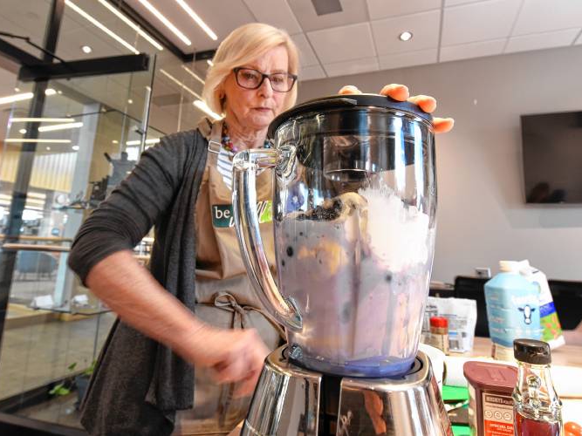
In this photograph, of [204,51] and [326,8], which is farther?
[204,51]

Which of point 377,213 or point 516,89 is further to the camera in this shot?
point 516,89

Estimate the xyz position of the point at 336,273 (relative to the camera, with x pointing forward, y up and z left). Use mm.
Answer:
(316, -53, -44)

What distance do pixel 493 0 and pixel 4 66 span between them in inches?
118

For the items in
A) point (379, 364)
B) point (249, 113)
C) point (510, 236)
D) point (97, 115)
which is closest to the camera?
point (379, 364)

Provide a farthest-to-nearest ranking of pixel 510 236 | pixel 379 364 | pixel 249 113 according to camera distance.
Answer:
pixel 510 236 → pixel 249 113 → pixel 379 364

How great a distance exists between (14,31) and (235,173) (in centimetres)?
225

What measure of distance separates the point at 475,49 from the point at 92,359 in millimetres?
3581

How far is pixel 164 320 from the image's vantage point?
0.43m

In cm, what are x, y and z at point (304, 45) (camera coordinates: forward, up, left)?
(267, 141, -11)

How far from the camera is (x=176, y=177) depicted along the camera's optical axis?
653mm

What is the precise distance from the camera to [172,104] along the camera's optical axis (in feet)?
9.21

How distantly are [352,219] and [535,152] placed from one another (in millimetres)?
2883

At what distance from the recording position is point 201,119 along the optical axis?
0.76 metres

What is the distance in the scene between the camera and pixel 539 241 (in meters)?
2.46

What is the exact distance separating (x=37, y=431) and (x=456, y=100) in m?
3.44

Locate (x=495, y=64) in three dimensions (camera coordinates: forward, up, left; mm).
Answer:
(2720, 1280, -1706)

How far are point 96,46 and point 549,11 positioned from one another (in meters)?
3.03

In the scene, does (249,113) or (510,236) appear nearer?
(249,113)

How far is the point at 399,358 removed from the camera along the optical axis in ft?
1.04

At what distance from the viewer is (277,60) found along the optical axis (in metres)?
0.73

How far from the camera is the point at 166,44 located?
2748 mm

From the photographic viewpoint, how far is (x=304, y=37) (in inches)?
101
